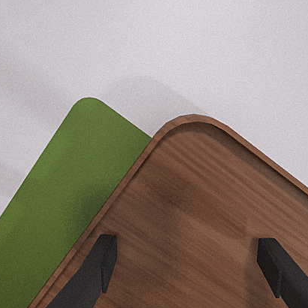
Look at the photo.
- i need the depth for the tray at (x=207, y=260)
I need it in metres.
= 0.146
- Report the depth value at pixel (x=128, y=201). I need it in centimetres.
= 14.1
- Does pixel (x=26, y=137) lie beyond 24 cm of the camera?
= nope
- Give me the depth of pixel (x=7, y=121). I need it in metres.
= 0.140
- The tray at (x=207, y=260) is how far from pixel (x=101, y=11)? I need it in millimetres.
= 134
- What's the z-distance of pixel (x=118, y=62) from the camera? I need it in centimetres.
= 13.2
